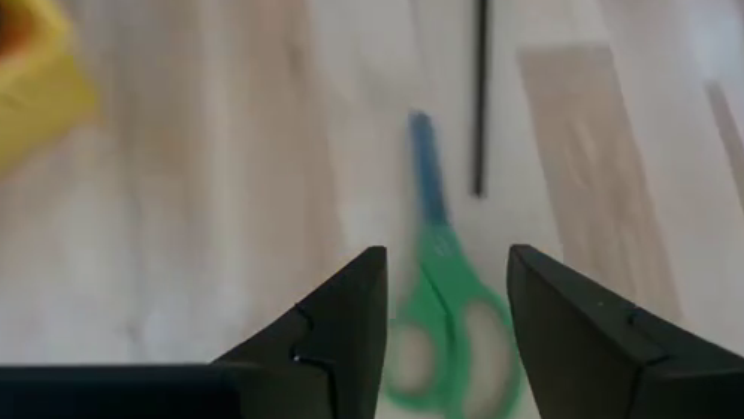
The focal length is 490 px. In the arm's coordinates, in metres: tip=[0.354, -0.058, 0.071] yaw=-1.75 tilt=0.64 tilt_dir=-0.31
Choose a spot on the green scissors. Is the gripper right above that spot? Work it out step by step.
Green scissors: at (444, 346)
Spot straight below the gripper: (417, 294)
Error right in the image ≈ 0.010 m
Error up in the image ≈ -0.020 m
Image right, in the arm's axes = (cos(yaw), sin(yaw)) = (cos(-1.75), sin(-1.75)) = (-0.178, -0.984)
Image up, in the arm's axes = (-sin(yaw), cos(yaw)) = (0.984, -0.178)
Move = error right · image right + error up · image up = 0.010 · (-0.178, -0.984) + (-0.020) · (0.984, -0.178) = (-0.021, -0.006) m
New position = tip + move = (0.354, -0.058) + (-0.021, -0.006) = (0.333, -0.064) m
Distance to move = √((-0.021)² + (-0.006)²) = 0.022 m
Lined up (within 0.02 m)? 0.022 ≥ 0.02, so no
